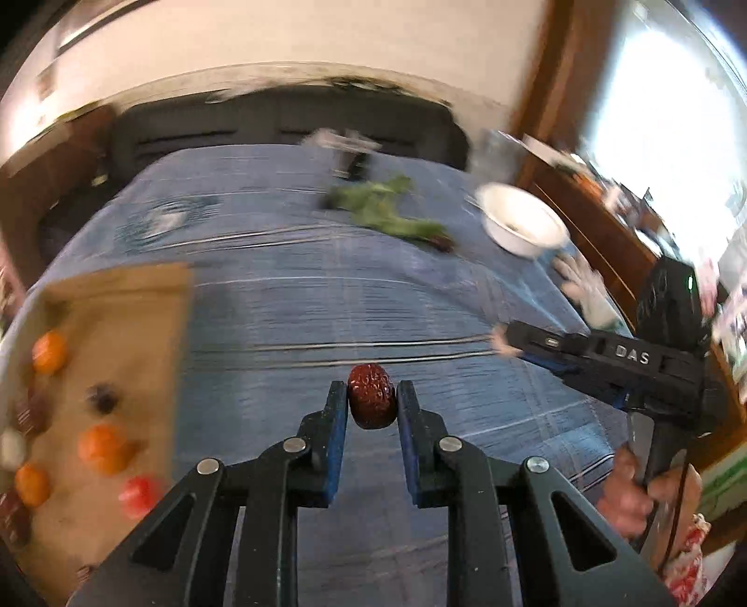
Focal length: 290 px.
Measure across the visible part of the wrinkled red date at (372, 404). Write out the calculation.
Actual size: about 2.9 cm
Endpoints: (368, 363), (376, 429)
Size in the image = sqrt((376 - 368)^2 + (429 - 363)^2) = 66 px
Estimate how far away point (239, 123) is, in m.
0.967
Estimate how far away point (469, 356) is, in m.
0.244
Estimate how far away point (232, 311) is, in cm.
22.9
